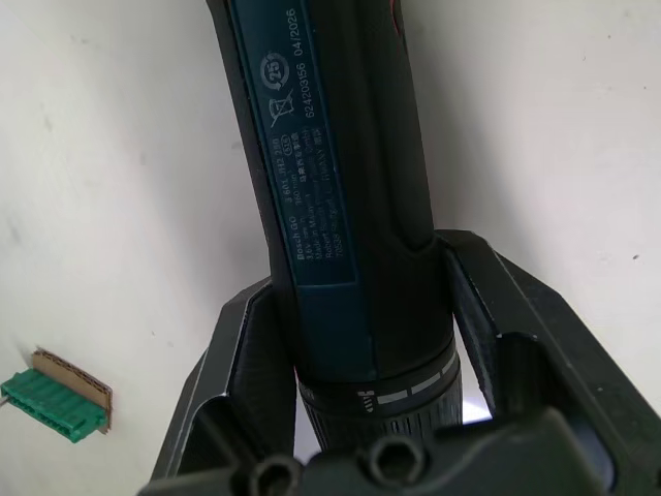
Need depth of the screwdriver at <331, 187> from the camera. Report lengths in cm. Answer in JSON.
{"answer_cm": 6.8}
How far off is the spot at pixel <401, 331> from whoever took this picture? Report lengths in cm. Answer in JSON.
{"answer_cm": 7.6}
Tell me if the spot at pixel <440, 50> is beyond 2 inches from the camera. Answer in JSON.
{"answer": true}
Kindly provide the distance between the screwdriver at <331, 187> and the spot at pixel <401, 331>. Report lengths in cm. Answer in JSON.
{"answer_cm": 3.0}
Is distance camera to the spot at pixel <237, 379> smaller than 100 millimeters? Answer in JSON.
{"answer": true}
